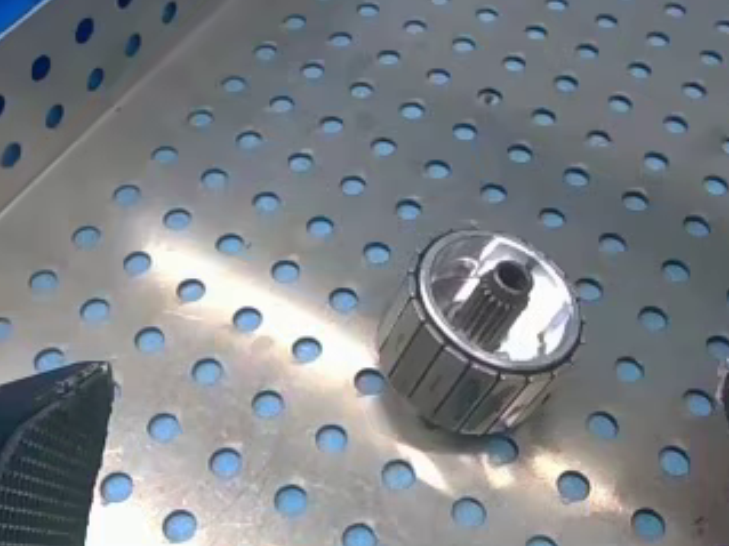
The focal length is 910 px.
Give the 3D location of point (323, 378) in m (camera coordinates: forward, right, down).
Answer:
(0.195, -0.009, 0.023)

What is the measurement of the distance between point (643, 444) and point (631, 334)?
27mm

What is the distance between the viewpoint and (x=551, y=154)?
0.785ft

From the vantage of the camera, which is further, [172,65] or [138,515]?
[172,65]

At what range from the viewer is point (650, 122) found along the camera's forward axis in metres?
0.249

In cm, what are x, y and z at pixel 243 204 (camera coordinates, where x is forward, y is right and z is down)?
(22.2, -3.0, -1.7)

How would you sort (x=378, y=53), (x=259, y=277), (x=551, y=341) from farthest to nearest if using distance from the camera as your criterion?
1. (x=378, y=53)
2. (x=259, y=277)
3. (x=551, y=341)

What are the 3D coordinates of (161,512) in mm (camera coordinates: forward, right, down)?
(175, -40, 47)

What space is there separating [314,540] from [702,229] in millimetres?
126

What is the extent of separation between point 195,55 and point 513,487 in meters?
0.146

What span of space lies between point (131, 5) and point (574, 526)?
161 millimetres

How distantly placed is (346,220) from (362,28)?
72 mm

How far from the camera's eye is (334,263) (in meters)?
0.213

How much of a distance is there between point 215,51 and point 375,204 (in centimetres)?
6.9

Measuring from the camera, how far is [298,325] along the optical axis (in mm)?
202

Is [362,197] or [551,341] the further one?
[362,197]

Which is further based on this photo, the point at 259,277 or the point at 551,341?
the point at 259,277

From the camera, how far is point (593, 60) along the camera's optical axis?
26.2 centimetres

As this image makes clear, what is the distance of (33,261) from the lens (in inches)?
8.16

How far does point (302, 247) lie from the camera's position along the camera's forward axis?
0.215 metres

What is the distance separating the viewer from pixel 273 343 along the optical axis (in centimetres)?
19.9

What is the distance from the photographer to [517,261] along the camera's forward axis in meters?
0.179

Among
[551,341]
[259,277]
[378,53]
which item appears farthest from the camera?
[378,53]
